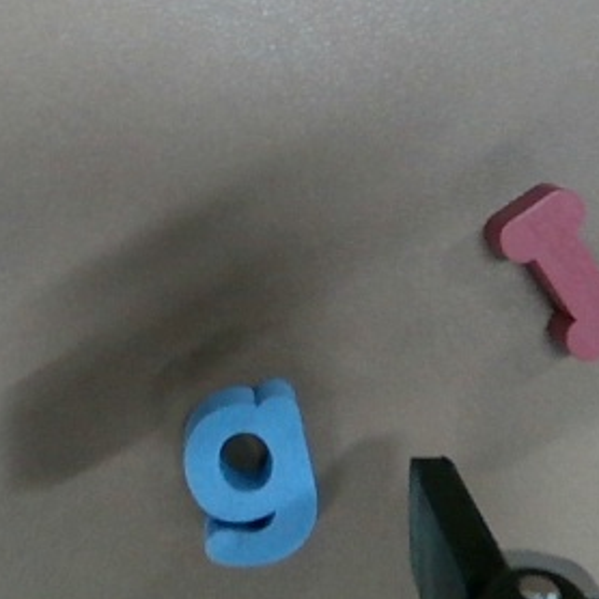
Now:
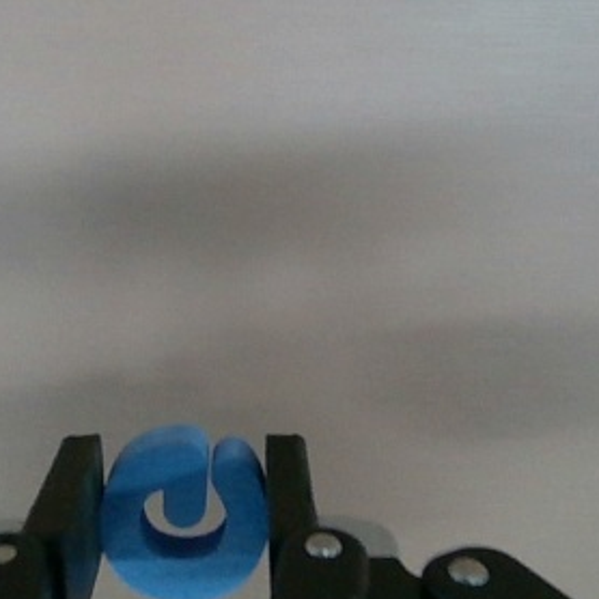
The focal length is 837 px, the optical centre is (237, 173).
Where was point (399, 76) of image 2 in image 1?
out of view
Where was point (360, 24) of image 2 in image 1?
out of view
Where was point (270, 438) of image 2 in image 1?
on the gripper
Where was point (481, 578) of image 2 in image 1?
on the gripper
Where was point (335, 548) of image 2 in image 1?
on the gripper
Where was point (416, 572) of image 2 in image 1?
on the gripper
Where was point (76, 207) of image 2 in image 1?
out of view
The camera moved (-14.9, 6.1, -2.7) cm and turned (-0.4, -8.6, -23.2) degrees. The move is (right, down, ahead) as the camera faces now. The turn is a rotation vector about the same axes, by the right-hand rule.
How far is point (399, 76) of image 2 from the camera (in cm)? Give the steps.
In image 1: out of view, so can't triangulate
Depth by eye ≈ 20.9 cm
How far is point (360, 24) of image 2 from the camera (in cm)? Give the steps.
In image 1: out of view, so can't triangulate
Depth by eye ≈ 21.0 cm
